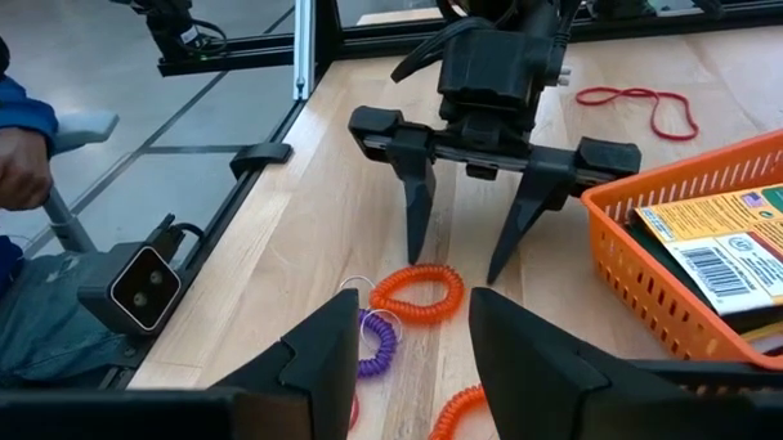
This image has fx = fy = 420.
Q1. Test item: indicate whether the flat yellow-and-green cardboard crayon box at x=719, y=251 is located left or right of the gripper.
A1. right

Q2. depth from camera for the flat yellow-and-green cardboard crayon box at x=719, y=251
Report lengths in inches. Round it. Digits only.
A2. 8

